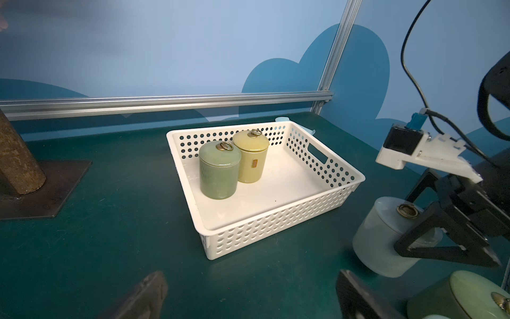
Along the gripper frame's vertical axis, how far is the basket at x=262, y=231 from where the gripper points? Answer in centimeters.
Down: 11.9 centimetres
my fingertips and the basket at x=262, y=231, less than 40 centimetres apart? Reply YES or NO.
YES
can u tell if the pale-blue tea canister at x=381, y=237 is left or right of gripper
Right
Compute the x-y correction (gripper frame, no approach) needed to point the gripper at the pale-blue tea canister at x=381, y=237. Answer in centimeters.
Right: 17.7 centimetres, then down: 9.4 centimetres
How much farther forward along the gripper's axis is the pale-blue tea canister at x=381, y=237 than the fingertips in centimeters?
About 11.7 centimetres
